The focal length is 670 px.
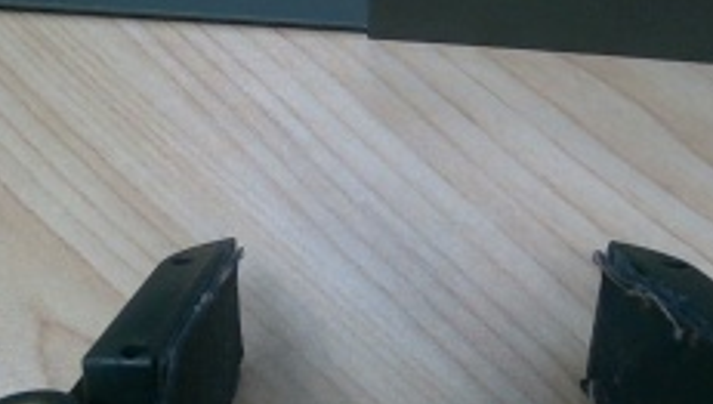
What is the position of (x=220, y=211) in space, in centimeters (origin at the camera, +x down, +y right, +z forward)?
(0.2, -2.5, 12.3)

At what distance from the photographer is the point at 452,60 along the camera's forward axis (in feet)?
0.480

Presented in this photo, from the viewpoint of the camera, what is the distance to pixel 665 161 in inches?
5.13

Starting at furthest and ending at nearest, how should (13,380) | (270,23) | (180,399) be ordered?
(270,23) > (13,380) > (180,399)

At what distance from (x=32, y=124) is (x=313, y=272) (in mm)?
67

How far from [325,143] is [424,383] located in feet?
0.170

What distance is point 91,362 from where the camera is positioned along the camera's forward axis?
0.066m

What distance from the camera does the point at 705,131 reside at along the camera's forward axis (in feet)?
0.443

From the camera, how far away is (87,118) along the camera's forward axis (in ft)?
0.448

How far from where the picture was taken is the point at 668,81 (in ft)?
0.469

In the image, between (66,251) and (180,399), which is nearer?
(180,399)

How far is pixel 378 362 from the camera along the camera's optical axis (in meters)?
0.107

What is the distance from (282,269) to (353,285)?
0.042 feet

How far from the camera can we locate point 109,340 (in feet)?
0.226

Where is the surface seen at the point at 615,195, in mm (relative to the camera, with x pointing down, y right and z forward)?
(-1, 48, 126)

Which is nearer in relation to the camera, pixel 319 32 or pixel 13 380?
pixel 13 380

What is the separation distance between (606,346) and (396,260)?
0.042 m

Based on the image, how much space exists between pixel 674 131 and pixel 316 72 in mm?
73

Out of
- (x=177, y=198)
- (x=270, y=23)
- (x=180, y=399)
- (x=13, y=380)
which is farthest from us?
(x=270, y=23)

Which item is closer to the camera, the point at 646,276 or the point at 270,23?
the point at 646,276

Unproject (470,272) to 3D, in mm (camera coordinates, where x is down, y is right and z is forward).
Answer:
(12, 20, 116)

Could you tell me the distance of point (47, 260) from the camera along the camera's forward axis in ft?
0.385

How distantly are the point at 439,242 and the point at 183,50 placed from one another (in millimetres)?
71
